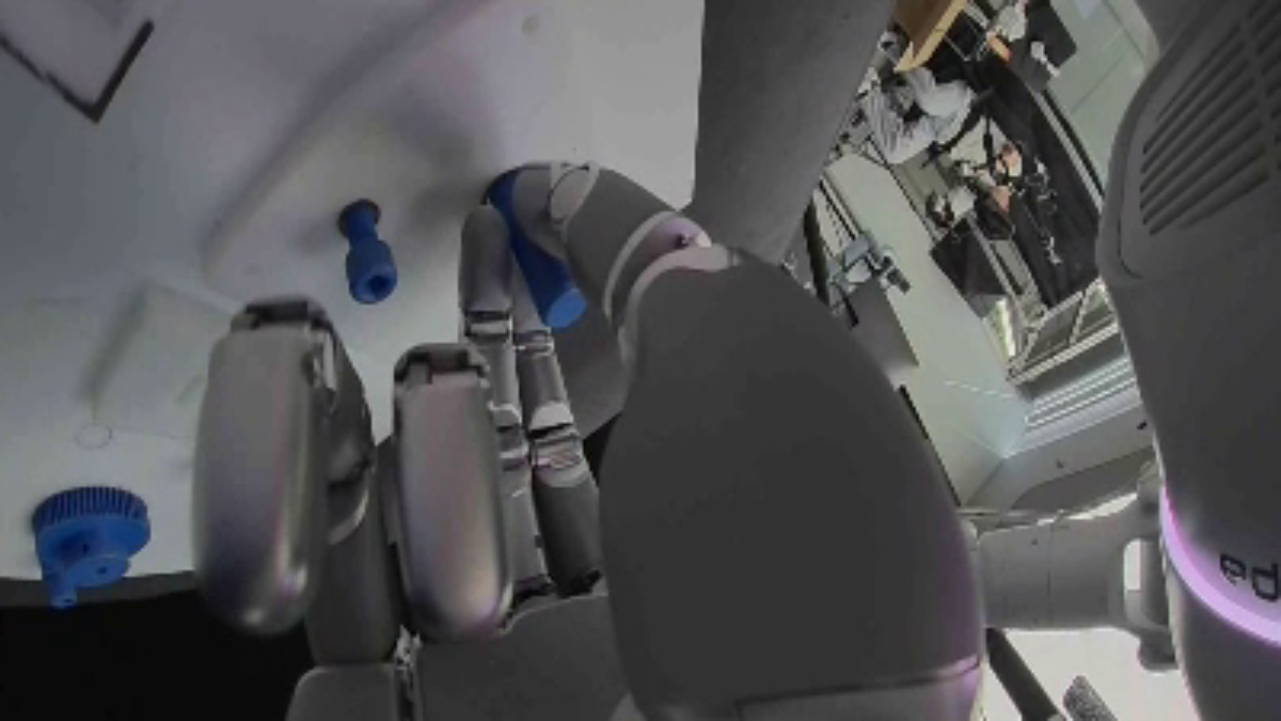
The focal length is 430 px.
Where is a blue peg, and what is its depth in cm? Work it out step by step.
Pixel: (363, 248)
Opposite edges: (358, 199), (376, 304)
Size in the image = sqrt((376 - 358)**2 + (304 - 199)**2) = 107 px
True size ~ 2.4 cm
Depth = focal length * true size / size in the image = 430 * 2.4 / 107 = 9.6 cm
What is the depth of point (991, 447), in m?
2.844
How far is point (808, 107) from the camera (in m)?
0.247
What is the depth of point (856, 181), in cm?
299.9
